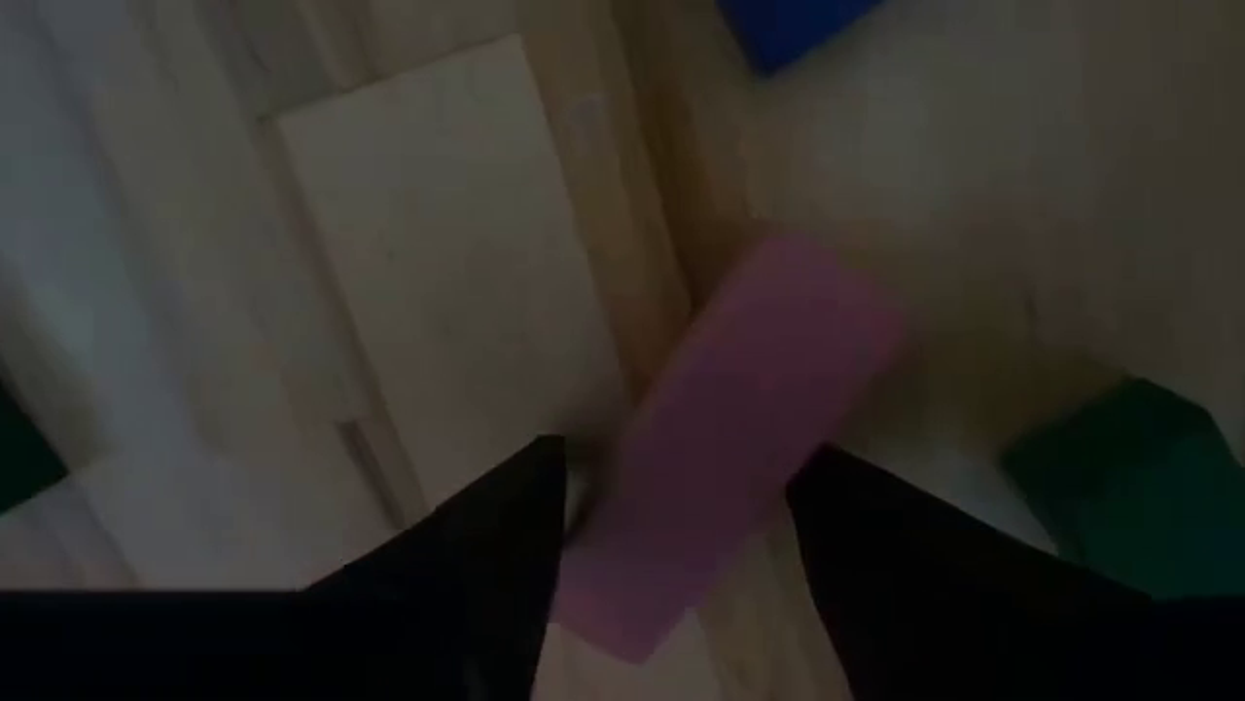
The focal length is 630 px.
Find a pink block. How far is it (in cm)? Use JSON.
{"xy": [730, 439], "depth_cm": 8.9}
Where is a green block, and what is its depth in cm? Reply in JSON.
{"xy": [1140, 485], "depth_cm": 8.1}
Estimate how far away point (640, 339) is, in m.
0.089
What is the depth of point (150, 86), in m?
0.082
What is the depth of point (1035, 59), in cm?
7.2
